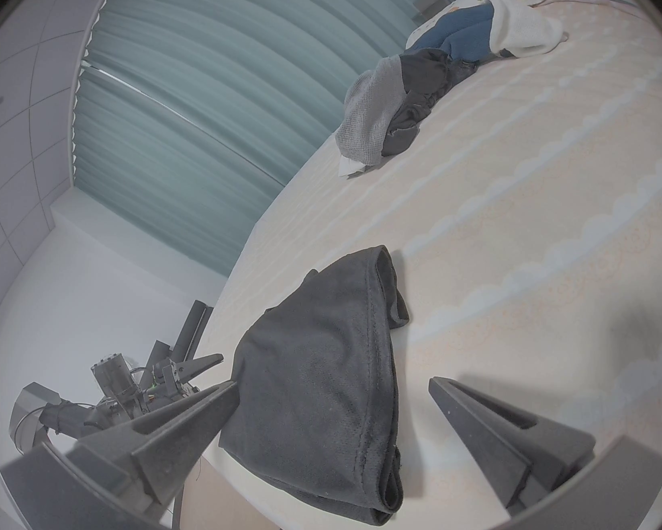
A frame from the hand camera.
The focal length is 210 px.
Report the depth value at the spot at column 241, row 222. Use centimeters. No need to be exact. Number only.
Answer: 200
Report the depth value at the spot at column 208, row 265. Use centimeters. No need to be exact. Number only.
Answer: 250
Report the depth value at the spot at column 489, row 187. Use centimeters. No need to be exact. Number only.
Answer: 14
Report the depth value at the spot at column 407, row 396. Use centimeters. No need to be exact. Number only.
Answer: 11
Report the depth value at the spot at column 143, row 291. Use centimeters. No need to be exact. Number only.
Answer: 209
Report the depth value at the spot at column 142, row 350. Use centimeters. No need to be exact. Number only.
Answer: 178
